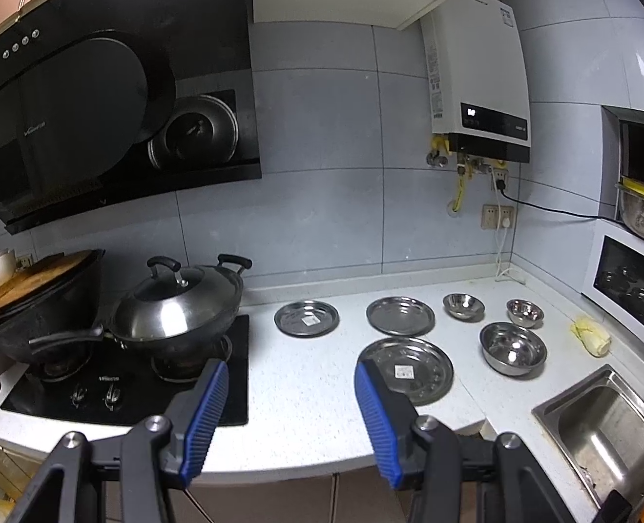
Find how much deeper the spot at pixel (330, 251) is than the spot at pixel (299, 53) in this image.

About 8in further away.

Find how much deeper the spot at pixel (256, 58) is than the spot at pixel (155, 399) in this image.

About 6in further away.

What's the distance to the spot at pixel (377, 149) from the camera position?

It's about 29in away.

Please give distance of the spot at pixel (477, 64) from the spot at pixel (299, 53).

Around 18in.

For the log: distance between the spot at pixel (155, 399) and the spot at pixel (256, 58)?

Somewhere around 31in.

